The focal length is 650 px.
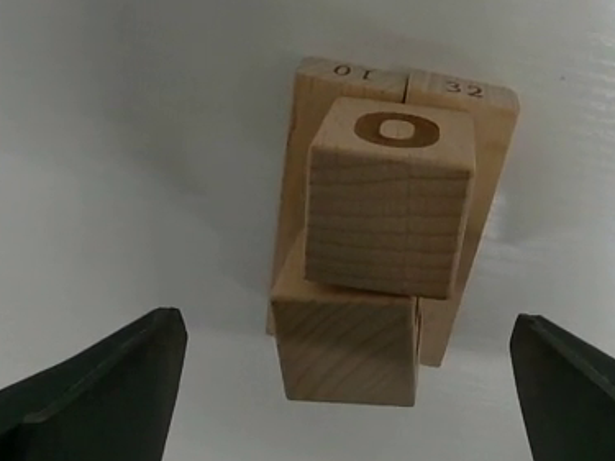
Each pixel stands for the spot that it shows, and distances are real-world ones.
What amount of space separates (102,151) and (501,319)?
11.7 centimetres

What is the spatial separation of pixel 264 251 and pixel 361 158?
72 millimetres

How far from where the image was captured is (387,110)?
0.133 meters

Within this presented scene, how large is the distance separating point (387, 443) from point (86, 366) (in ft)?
0.419

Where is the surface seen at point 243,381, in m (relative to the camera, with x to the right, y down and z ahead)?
(-0.020, 0.048, 0.208)

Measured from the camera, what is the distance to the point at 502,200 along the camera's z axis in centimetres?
15.9

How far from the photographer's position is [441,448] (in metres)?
0.205

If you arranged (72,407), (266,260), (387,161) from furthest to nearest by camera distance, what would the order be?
(266,260) → (387,161) → (72,407)

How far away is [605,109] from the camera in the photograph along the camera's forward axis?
0.142 metres

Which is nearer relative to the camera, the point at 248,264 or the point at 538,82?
the point at 538,82

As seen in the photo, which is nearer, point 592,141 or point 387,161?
point 387,161

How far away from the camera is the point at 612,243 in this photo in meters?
0.158

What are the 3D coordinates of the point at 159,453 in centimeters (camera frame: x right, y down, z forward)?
(-3.0, 4.6, 13.5)

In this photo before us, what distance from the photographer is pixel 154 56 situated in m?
0.159

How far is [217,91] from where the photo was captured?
16.0 centimetres

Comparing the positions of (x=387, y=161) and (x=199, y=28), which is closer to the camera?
(x=387, y=161)

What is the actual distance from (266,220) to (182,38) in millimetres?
51

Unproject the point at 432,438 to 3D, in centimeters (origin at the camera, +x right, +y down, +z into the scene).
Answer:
(4.0, 6.7, 20.4)

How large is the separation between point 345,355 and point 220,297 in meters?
0.066

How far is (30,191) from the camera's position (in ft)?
0.614

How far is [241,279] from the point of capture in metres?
0.187

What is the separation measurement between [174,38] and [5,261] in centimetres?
9.4

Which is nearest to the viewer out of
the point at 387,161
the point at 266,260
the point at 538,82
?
the point at 387,161
